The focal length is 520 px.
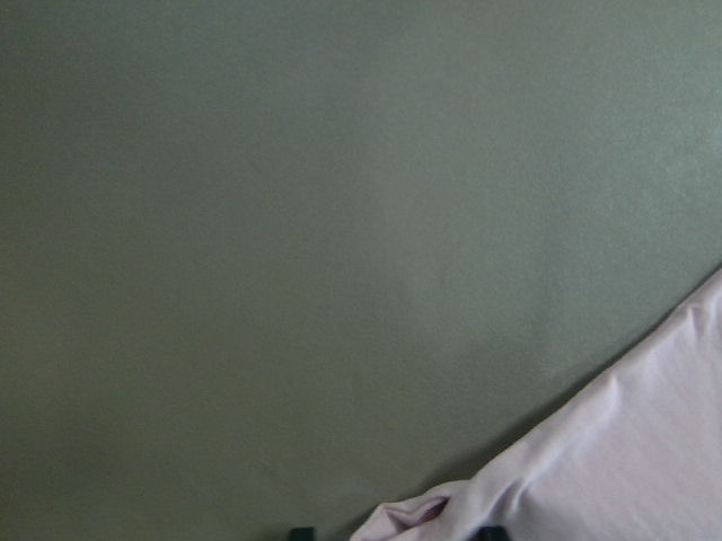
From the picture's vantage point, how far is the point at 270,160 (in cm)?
16.8

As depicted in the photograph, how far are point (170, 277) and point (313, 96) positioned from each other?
74mm

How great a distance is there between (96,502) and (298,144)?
0.12 metres

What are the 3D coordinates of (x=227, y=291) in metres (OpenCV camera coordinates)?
(-0.042, 0.006, 0.164)

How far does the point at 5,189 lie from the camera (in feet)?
0.55

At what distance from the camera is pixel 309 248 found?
16.5cm

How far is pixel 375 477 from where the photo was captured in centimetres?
15.8

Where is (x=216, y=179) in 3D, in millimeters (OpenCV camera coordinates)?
(-46, -30, 167)

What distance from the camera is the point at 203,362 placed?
0.16 m

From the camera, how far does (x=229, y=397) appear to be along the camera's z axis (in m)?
0.16

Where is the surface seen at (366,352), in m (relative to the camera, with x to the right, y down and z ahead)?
(0.001, 0.024, 0.162)

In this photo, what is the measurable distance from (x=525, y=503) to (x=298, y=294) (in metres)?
0.09

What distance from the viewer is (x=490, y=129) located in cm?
16.9

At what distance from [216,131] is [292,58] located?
0.04 meters

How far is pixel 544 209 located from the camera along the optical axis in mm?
167

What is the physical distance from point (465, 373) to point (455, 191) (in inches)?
2.26

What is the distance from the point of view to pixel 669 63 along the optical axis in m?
0.17

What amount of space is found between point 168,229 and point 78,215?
29 mm
